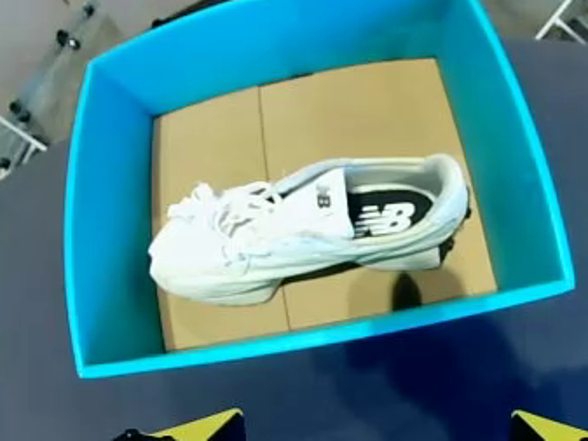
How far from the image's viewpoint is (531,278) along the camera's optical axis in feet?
0.789

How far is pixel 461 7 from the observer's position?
27.9 cm

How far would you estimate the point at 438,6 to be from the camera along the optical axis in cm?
30.6

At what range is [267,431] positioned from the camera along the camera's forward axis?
330 mm

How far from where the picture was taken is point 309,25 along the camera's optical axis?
0.335 m

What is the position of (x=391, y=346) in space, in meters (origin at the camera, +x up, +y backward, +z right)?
(-0.120, -0.327, 0.092)

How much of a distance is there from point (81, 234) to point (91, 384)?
0.228 meters

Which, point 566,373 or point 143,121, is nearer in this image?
point 566,373

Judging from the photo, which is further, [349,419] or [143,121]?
[143,121]

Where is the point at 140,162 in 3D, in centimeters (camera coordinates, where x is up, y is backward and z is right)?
(7.2, -40.3, -18.1)

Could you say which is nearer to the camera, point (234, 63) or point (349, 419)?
point (349, 419)

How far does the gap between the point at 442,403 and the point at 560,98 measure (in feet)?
1.300

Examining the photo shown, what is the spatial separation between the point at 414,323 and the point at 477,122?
8.33 inches

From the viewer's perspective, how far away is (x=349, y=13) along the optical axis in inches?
12.62

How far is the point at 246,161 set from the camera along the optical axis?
400 mm

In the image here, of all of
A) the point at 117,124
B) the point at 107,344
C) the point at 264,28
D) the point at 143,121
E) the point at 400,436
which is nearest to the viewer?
the point at 107,344

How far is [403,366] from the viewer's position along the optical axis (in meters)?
0.320

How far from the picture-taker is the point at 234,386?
1.142ft

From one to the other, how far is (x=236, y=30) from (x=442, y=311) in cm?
31.3

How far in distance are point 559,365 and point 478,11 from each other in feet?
1.180

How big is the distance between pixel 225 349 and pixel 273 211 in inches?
4.29

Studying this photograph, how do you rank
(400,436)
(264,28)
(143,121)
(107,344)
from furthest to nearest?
(143,121)
(264,28)
(400,436)
(107,344)

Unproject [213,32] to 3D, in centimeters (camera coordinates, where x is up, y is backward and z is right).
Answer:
(18.6, -32.5, -8.7)
